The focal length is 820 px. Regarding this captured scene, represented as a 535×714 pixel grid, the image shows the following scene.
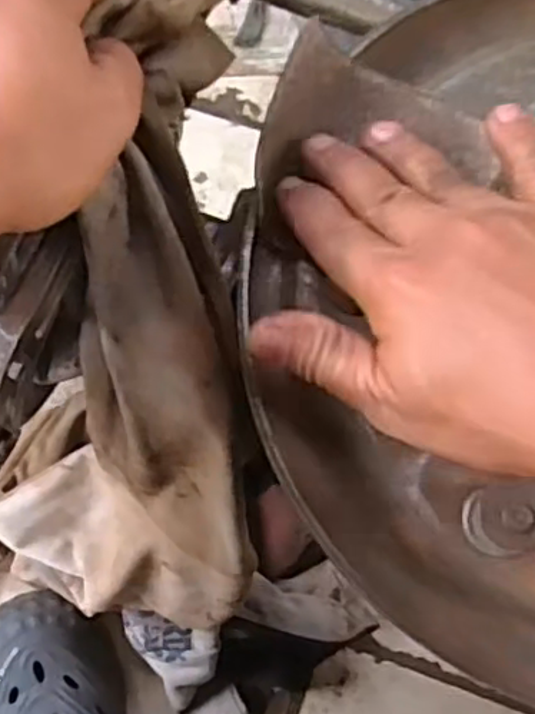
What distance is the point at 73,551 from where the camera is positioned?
0.526 m

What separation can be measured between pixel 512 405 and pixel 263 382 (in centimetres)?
9.9

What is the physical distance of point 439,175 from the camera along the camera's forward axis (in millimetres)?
323

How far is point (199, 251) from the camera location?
32.2 centimetres

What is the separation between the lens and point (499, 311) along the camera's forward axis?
0.260 metres

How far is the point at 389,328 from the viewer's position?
0.917 feet

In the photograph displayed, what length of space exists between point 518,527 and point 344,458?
64 millimetres

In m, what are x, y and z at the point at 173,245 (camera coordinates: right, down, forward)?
(-0.038, -0.042, 0.319)

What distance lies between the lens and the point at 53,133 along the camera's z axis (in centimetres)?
25.2

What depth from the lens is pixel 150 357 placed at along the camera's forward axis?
1.110 feet

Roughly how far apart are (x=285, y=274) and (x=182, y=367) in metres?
0.056

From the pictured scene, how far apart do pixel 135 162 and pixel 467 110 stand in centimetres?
13.4

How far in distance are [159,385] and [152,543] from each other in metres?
0.150

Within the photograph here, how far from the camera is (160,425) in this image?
363 millimetres

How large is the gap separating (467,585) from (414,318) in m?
0.111

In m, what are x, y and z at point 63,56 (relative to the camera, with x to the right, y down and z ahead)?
(-0.064, -0.091, 0.254)

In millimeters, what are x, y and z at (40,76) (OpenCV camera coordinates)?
(-69, -83, 247)

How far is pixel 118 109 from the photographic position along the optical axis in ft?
0.887
